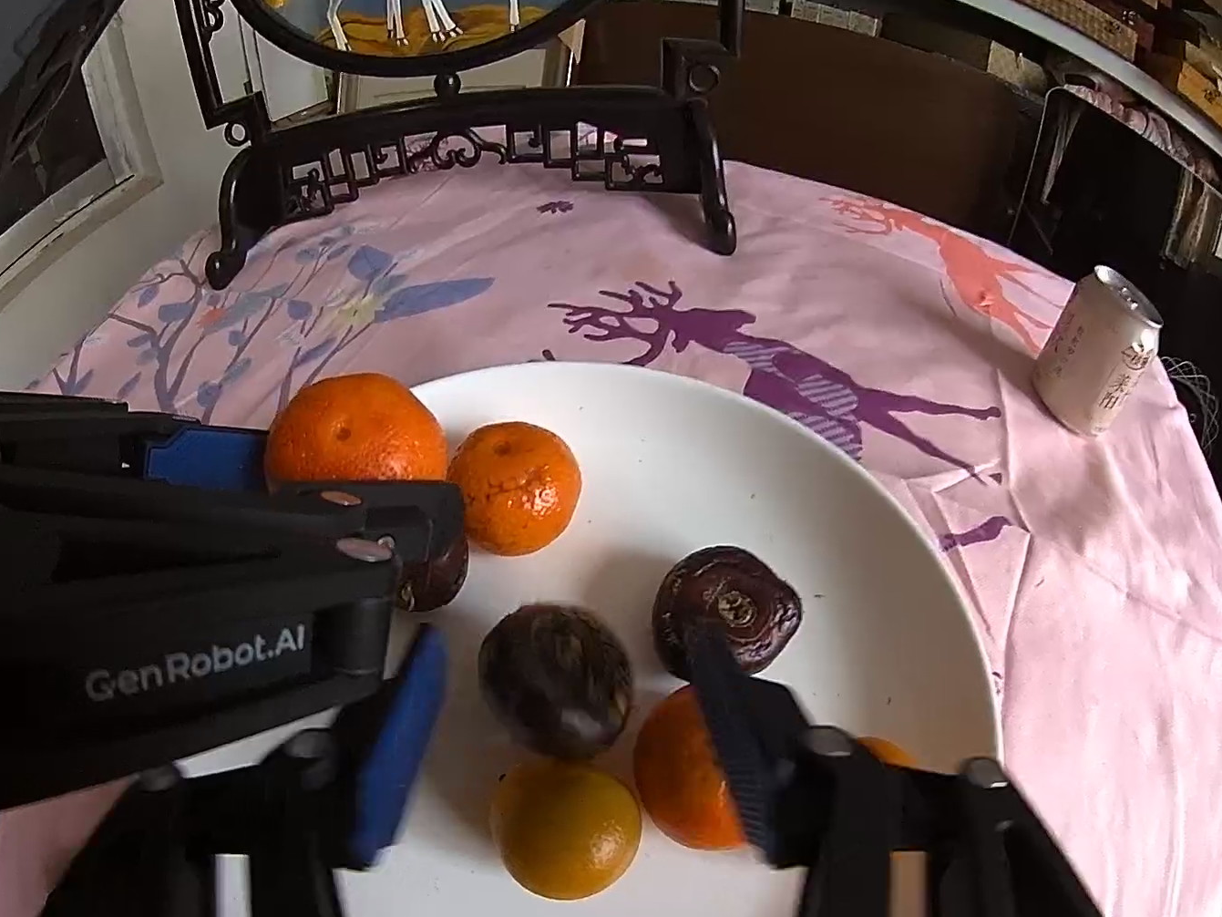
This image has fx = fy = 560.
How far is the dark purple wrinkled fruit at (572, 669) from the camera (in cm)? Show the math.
Real span ≈ 2.7 cm
Endpoints: (503, 722), (615, 637)
Span in the image = sqrt((615 - 503)^2 + (722 - 637)^2) = 141 px
Depth = focal length * real span / span in the image = 560 * 2.7 / 141 = 10.7 cm
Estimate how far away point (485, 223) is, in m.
0.353
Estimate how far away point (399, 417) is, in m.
0.122
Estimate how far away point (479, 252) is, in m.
0.324
